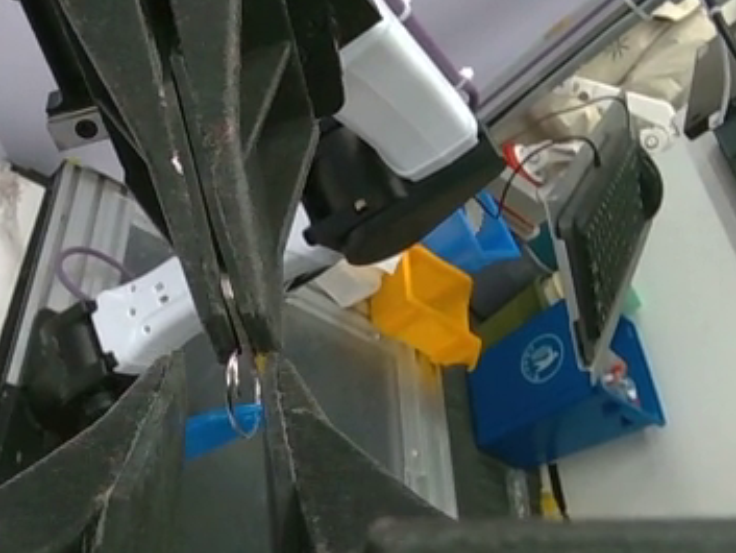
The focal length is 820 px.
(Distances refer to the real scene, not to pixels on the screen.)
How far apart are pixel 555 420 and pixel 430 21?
6.150 feet

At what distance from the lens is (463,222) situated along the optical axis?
4.219ft

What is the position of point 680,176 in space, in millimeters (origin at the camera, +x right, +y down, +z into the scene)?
(1026, -333, 2863)

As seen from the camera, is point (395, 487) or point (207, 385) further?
point (207, 385)

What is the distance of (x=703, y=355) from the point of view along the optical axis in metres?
2.527

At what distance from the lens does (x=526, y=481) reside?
2.661 m

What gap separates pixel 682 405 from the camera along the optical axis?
250.4 centimetres

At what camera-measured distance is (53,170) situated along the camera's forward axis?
0.878m

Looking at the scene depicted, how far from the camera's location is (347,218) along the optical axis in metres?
0.543

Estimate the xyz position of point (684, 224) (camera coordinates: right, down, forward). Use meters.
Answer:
(1.007, -0.168, 2.775)

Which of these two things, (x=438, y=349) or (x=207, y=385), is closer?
(x=207, y=385)

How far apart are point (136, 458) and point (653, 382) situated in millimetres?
2634

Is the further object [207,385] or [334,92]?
[207,385]

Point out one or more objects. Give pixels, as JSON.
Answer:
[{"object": "small metal ring", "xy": [242, 374]}, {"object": "blue tag", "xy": [215, 428]}]

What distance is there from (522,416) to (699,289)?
68.1 centimetres

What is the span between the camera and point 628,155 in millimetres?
984

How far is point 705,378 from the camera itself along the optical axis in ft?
8.183

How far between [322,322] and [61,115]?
2.811 ft
